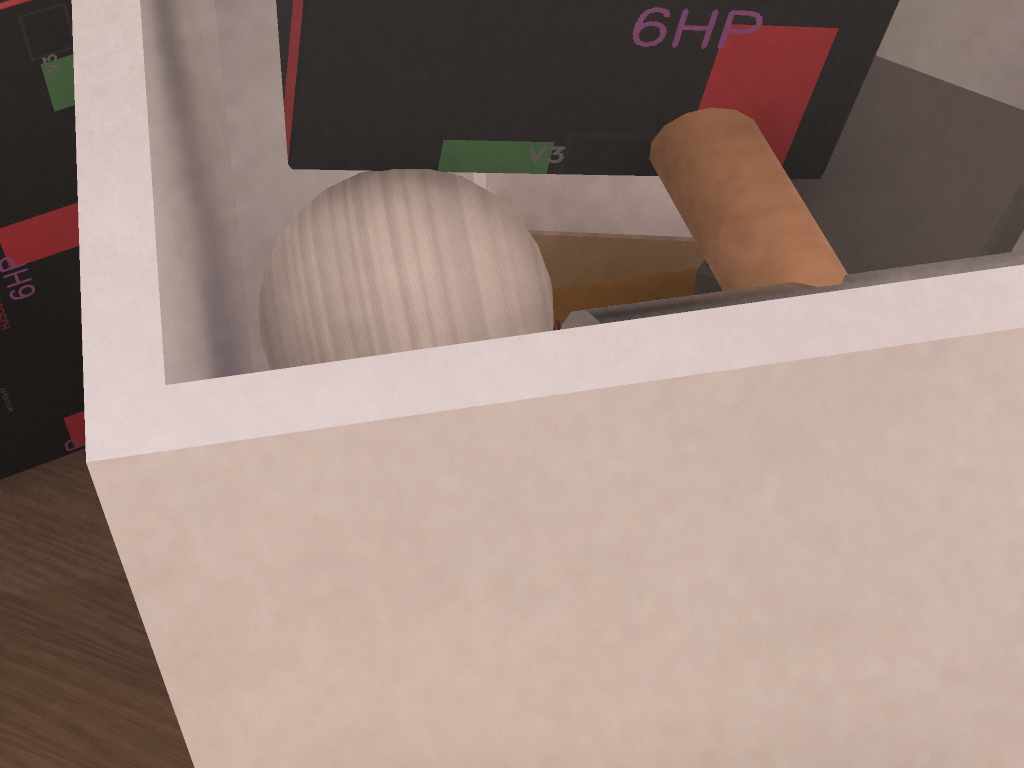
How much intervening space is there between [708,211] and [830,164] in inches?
2.51

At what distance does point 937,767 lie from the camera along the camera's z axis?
17.09 inches

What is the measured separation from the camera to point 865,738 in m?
0.414

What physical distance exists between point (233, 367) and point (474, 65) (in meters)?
0.131

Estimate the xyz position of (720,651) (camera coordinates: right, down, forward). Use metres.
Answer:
(0.042, 0.054, 0.368)

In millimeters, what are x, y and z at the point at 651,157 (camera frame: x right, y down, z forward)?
(31, -51, 407)

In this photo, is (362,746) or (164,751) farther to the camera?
(164,751)

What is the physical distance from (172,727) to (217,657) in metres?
0.168

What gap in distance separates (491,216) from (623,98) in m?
0.038

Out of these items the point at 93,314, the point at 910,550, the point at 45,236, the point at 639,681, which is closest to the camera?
the point at 93,314

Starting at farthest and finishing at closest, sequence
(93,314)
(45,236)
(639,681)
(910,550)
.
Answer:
(45,236)
(639,681)
(910,550)
(93,314)

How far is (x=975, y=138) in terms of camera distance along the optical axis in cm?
44.4

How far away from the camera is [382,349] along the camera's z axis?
379mm

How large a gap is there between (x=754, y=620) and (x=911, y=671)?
0.051 m

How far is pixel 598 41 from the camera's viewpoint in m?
0.377

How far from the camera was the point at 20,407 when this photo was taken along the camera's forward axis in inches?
20.64

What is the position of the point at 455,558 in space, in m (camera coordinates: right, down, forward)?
(-0.010, 0.031, 0.323)

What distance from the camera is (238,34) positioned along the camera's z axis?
2.169 feet

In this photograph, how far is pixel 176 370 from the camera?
1.030 ft

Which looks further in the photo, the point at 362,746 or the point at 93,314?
the point at 362,746

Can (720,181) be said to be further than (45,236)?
No

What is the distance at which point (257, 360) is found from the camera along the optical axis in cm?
57.0

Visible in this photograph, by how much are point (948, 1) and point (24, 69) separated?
29.5cm
